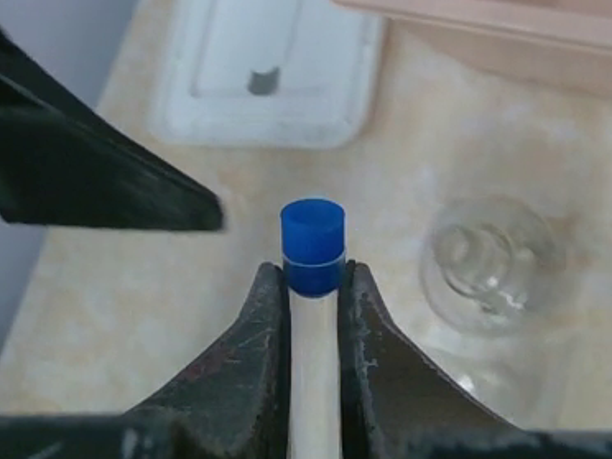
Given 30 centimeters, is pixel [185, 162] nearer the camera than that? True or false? false
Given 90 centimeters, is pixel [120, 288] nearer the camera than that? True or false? true
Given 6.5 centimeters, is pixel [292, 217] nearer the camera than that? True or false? false
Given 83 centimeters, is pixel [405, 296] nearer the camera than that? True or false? true
